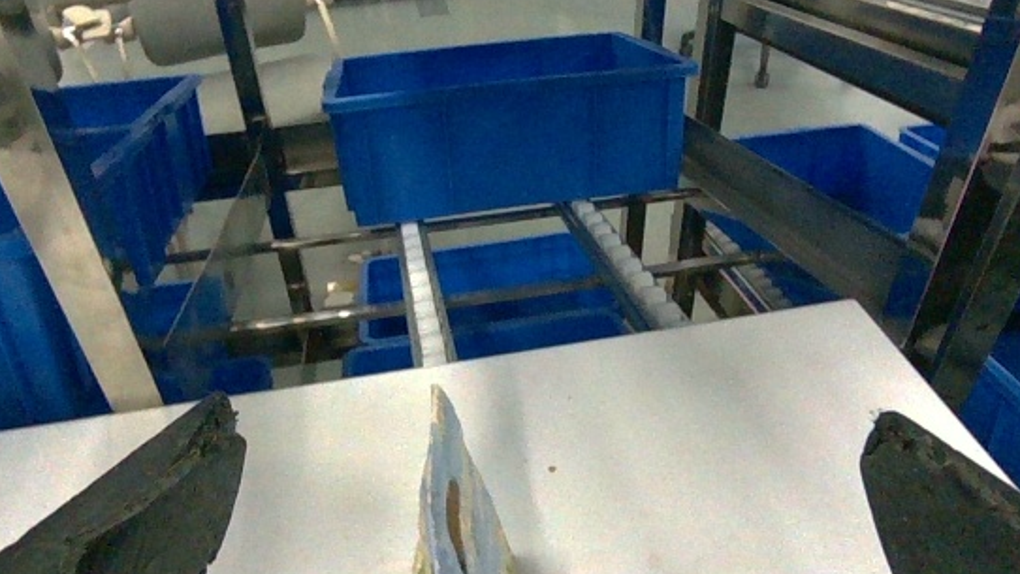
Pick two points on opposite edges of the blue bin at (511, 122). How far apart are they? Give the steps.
Physical size ~ 44.0 cm
Edges: (338, 144), (682, 101)
Size in the image = sqrt((682 - 338)**2 + (144 - 101)**2) = 347 px
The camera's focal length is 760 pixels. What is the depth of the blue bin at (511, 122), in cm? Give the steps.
Depth = focal length * physical size / size in the image = 760 * 44.0 / 347 = 96.4 cm
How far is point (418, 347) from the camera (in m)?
0.721
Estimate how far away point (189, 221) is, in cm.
110.1
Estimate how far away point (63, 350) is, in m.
0.609
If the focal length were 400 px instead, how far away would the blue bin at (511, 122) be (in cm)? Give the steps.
Depth = focal length * physical size / size in the image = 400 * 44.0 / 347 = 50.7 cm
